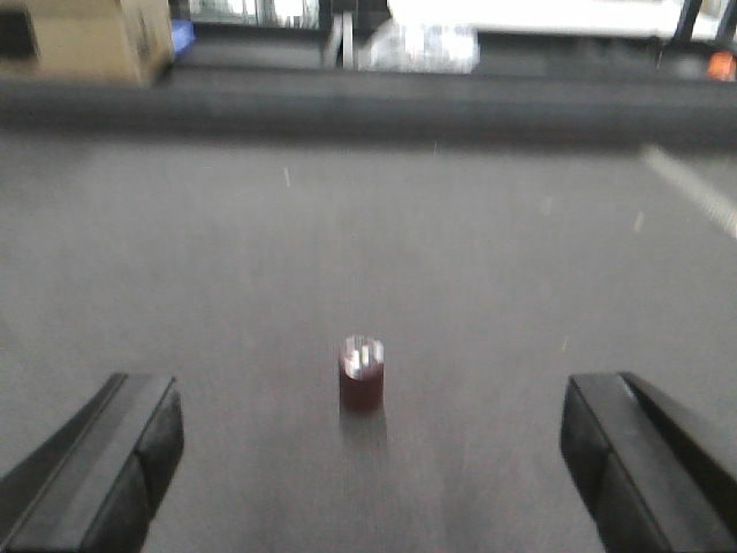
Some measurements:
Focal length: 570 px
need width of the cylindrical capacitor
a) 0.7 inches
b) 1.1 inches
c) 0.5 inches
b)
Work out how long the cylindrical capacitor is.
a) 1.3 inches
b) 1.9 inches
b)
From this vantage point, how far off is the cylindrical capacitor?
a) 14.9 inches
b) 25.6 inches
c) 44.1 inches
a)
